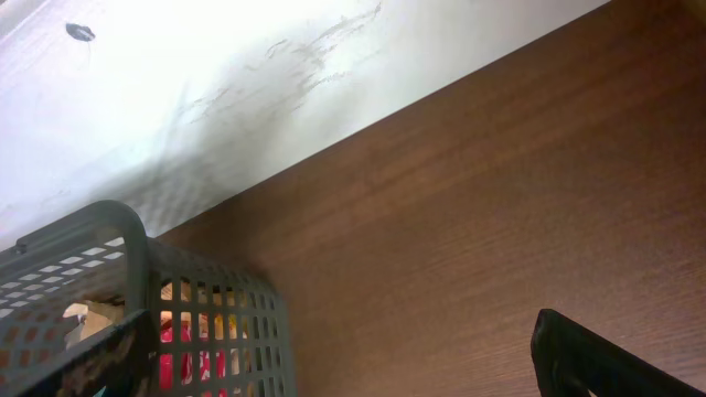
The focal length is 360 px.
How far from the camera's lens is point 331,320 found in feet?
1.623

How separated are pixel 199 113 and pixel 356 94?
20.6 centimetres

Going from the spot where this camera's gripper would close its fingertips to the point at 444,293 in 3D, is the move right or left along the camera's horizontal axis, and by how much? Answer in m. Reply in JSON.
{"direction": "right", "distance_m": 0.118}

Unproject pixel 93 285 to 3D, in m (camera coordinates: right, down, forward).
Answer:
(-0.334, 0.115, 0.462)

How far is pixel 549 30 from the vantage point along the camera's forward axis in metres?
0.489

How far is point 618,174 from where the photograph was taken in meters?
0.408

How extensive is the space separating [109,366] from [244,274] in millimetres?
420

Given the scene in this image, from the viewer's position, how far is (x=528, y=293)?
0.408 meters

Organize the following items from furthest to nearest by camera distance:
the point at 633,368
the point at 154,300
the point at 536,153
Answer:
the point at 536,153
the point at 154,300
the point at 633,368

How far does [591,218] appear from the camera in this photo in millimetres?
406

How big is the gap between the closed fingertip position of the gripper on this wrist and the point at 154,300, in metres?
0.250

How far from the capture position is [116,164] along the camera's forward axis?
0.478m

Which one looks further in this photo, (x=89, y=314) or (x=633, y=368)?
(x=89, y=314)

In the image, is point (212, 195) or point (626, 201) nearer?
point (626, 201)

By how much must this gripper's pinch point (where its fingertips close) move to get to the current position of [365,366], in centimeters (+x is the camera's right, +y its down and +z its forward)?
(2.0, 18.2, 36.2)

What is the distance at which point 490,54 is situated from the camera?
1.639 feet

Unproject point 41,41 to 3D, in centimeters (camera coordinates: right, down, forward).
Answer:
(-27.4, -13.9, 31.6)

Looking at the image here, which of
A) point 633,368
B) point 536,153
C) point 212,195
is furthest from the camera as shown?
point 212,195

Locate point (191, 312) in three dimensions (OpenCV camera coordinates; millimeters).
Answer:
(-151, 110, 340)

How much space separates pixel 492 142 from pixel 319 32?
10.42 inches

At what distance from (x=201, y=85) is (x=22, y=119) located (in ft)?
0.613

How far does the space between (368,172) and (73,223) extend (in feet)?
1.187

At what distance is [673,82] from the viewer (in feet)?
1.359

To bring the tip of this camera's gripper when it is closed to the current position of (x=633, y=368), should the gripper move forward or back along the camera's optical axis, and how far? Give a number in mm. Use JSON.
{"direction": "back", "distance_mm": 32}

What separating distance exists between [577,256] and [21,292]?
66.8cm

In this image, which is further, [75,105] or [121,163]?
[121,163]

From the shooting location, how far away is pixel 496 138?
478mm
